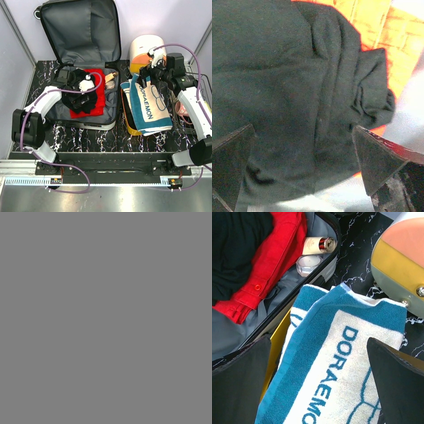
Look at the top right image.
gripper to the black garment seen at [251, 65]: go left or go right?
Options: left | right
left
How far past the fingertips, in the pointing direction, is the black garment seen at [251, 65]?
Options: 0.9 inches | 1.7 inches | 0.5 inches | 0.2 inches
0.9 inches
